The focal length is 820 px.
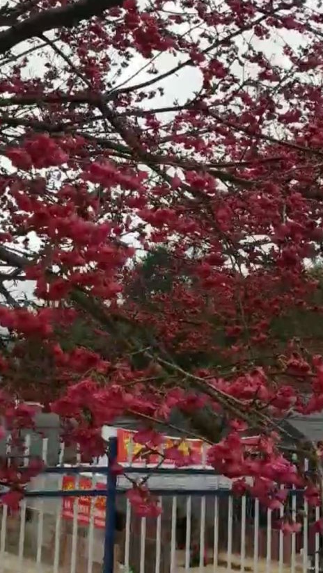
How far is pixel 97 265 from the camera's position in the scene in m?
2.76

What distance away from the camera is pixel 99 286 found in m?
2.80

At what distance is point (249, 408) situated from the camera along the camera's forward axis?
2810 millimetres

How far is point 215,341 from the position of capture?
1394cm

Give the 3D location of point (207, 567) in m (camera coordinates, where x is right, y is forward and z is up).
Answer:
(0.48, 8.88, -2.99)

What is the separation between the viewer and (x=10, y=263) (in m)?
3.95

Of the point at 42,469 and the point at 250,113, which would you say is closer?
the point at 42,469

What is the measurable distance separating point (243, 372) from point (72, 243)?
3.97ft

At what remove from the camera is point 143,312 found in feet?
29.6

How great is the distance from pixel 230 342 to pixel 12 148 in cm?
1105

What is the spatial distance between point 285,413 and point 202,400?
1.32ft

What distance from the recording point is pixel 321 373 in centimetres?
312

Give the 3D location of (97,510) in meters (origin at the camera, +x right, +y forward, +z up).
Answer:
(-0.54, 6.96, -1.88)

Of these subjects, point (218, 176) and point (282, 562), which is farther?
point (282, 562)

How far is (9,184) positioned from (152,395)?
3.03 ft

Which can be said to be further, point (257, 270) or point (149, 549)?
point (149, 549)

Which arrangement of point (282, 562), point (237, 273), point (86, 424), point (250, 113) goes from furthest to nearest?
point (282, 562), point (250, 113), point (237, 273), point (86, 424)

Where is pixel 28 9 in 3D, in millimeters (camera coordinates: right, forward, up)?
(-753, 4599, 1568)

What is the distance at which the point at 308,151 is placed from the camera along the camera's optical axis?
391 cm

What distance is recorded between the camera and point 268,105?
5986 millimetres

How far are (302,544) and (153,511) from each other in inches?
189

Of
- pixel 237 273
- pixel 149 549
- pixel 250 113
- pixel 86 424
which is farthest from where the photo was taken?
pixel 149 549

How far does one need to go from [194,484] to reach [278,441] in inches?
165
